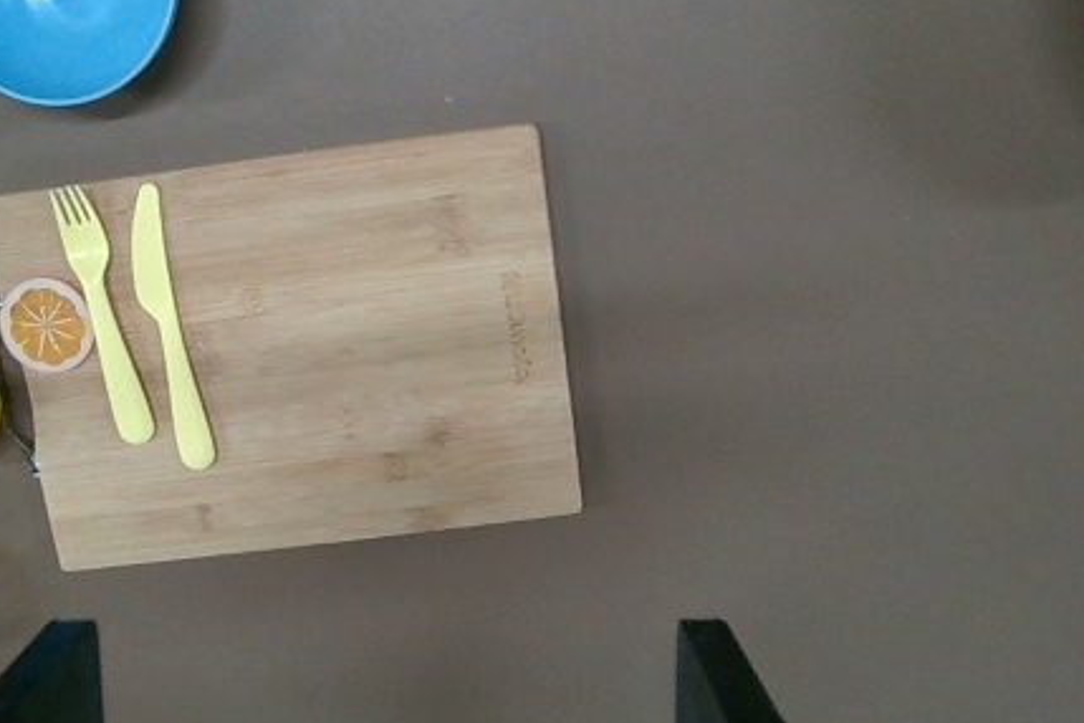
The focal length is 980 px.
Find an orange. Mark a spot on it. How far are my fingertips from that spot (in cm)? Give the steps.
Where the fingertips would meet: at (391, 641), depth: about 16.4 cm
Orange: at (49, 334), depth: about 58.0 cm
Ahead = object depth - fingertip depth = 58.0 - 16.4 = 41.6 cm
Right of the fingertips: about -22.9 cm
Down from the fingertips: about -2.4 cm
Distance = sqrt(ahead^2 + right^2 + down^2) = sqrt(41.6^2 + (-22.9)^2 + (-2.4)^2) = 47.5 cm
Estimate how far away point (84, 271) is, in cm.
57.1
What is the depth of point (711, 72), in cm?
56.5
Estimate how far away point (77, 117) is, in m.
0.57
